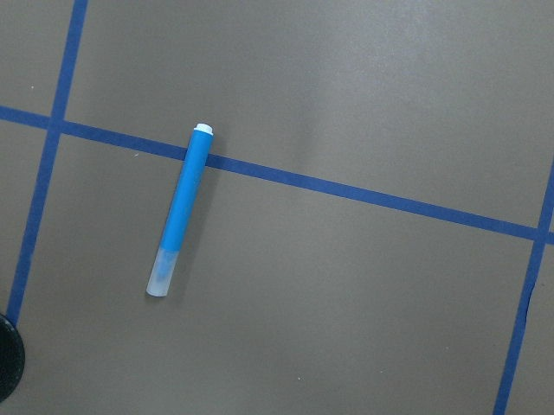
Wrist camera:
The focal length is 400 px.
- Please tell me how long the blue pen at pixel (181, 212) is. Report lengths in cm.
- Roughly 13.4 centimetres.
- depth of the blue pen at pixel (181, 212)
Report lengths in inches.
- Roughly 11.7 inches.
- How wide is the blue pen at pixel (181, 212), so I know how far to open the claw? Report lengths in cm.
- Roughly 1.6 centimetres.
